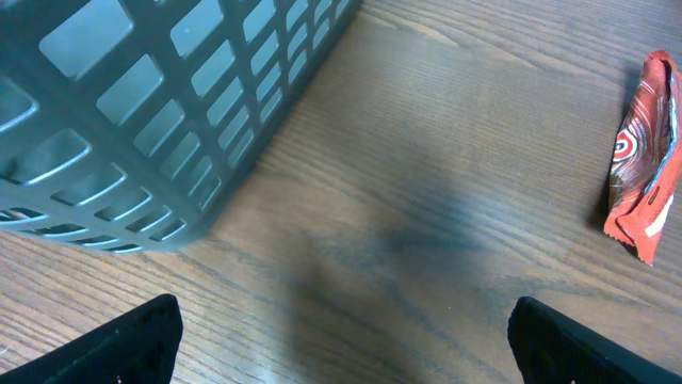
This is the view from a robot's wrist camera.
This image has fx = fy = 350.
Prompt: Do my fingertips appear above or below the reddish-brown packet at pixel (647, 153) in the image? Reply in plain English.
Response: The fingertips appear below the reddish-brown packet at pixel (647, 153) in the image.

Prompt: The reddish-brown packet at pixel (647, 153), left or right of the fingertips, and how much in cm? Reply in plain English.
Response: Approximately 21.5cm right.

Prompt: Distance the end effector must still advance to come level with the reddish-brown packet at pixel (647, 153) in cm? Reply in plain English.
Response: 15.9cm forward.

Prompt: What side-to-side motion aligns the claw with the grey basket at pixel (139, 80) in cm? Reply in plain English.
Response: Something like 7.7cm left.

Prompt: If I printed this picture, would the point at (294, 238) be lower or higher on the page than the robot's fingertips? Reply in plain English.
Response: In the picture, the point at (294, 238) appears higher than the robot's fingertips.

